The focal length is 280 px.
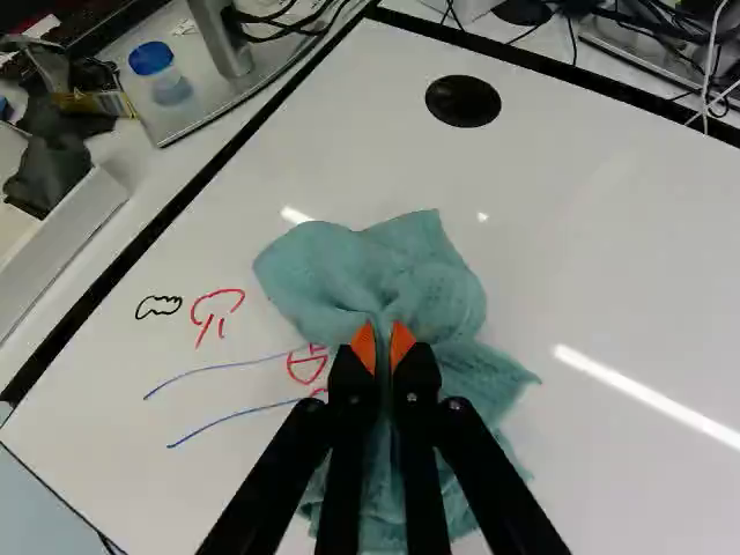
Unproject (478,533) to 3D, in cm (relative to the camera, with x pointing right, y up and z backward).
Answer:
(6.4, -16.2, -17.8)

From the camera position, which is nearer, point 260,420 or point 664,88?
point 260,420

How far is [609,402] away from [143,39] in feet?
2.710

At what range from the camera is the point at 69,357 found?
0.217 m

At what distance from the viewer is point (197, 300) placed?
9.31 inches

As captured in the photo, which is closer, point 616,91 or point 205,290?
point 205,290

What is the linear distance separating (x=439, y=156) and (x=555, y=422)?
26.7 centimetres

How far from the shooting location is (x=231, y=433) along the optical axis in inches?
7.87

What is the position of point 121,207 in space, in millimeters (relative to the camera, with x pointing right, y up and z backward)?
(-315, 97, -331)

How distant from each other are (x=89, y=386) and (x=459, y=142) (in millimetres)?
405

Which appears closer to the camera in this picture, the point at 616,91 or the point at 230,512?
the point at 230,512

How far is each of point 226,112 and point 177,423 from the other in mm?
400

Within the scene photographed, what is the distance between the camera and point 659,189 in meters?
0.279

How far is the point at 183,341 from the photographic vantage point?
0.223 metres

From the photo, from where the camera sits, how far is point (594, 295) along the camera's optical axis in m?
0.240

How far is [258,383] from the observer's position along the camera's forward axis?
0.698 feet

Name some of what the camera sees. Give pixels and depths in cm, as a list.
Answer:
- white table (600, 253): 25.4 cm

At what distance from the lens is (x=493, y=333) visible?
0.228 m
